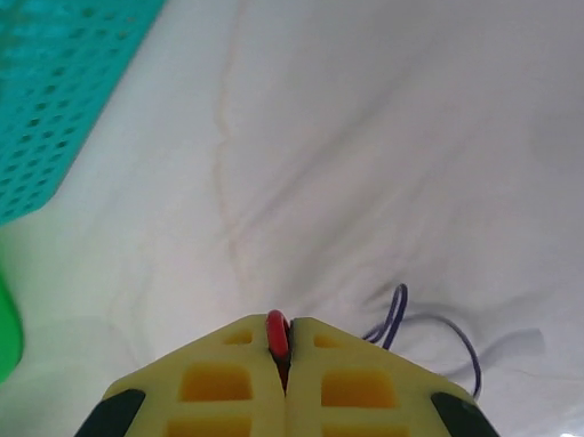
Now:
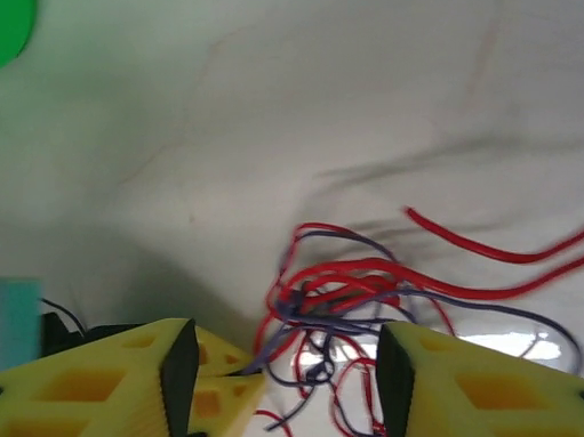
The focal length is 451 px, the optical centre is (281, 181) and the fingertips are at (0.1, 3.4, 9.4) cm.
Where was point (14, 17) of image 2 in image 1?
[4, 339]
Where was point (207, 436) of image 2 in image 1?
out of view
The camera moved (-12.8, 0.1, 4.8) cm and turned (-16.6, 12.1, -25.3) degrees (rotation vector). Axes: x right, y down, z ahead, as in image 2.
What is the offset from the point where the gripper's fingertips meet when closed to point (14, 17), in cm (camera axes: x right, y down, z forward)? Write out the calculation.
In image 1: (4, 339)
Lens distortion: small
With the camera's turn undone = (4, 339) rotated by (16.6, -12.1, 25.3) degrees = (-160, 46)
Disparity in x = -160 - 14 = -174 px
Pixels from centre = -160 - 281 = -441 px
Depth = (focal length × move right - pixels from centre × move ahead) / disparity = (451 × (-12.8) - (-441) × 4.8) / (-174) = (-5772.8 - (-2116.8)) / (-174) = -3656 / (-174) = 21.0 cm
Right of the camera ≈ -12.6 cm
Down from the camera ≈ -7.7 cm
Offset = (right, down, depth) - fingertips = (-12.6, -7.7, 21.0) - (0.1, 3.4, 9.4) = (-12.7, -11.1, 11.6) cm
Between the fingers? no
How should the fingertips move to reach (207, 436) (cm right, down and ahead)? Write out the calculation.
In image 1: out of view, so can't triangulate
Depth ≈ 15.9 cm
Right of the camera = (x - centre x) × depth / focal length = (207 - 281) × 15.9 / 451 = -2.6 cm
Down from the camera = (y - centre y) × depth / focal length = (436 - 181) × 15.9 / 451 = 9.0 cm
Offset = (right, down, depth) - fingertips = (-2.6, 9.0, 15.9) - (0.1, 3.4, 9.4) = (-2.7, 5.6, 6.5) cm
Between the fingers? no
